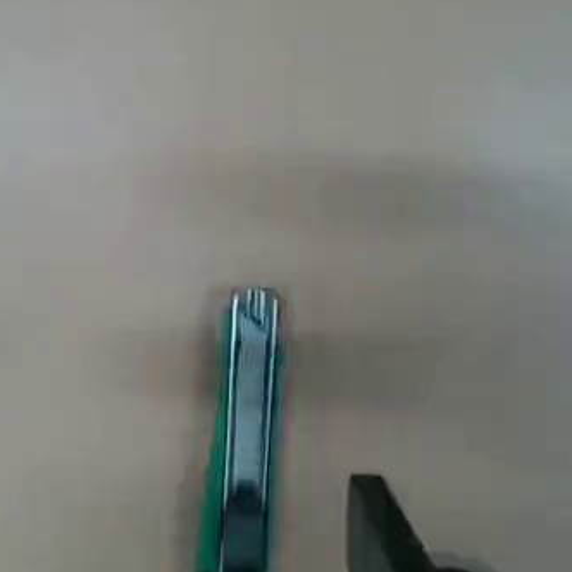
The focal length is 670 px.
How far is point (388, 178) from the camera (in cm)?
31.5
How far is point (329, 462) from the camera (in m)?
0.34
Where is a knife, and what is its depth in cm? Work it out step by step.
Location: (238, 448)
Opposite edges: (209, 451), (276, 458)
Size in the image = √((276 - 209)² + (458 - 451)²) = 67 px
Actual size ≈ 3.3 cm
Distance = focal length × actual size / size in the image = 670 × 3.3 / 67 = 33.0 cm
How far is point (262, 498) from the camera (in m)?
0.33
